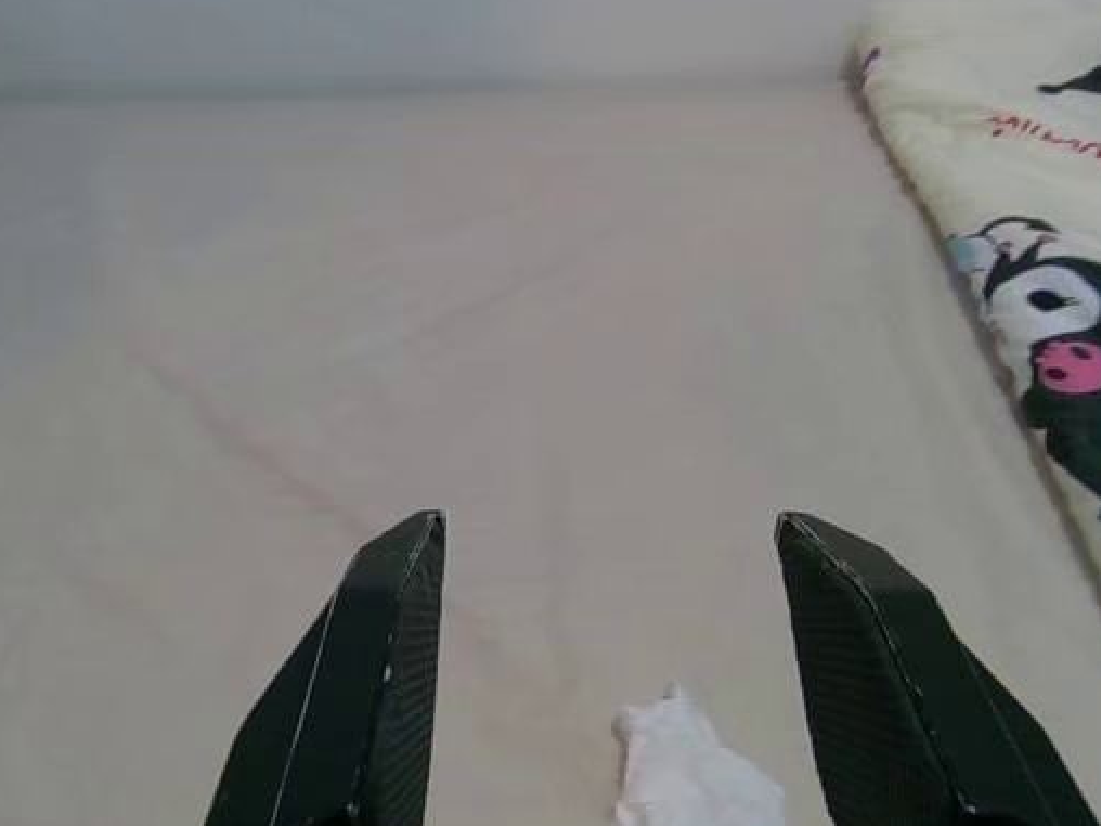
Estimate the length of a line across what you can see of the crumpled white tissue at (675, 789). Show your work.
Actual size: about 7.3 cm
Edges: (618, 789), (781, 789)
Size in the image = 781 - 618 = 163 px
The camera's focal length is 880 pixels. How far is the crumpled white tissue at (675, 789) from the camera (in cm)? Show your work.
Depth = focal length * actual size / size in the image = 880 * 7.3 / 163 = 39.4 cm
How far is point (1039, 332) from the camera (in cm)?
55.5
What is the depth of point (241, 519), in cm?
51.4
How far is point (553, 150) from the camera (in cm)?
84.1
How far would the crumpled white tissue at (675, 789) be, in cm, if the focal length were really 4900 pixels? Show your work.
Depth = focal length * actual size / size in the image = 4900 * 7.3 / 163 = 219.4 cm
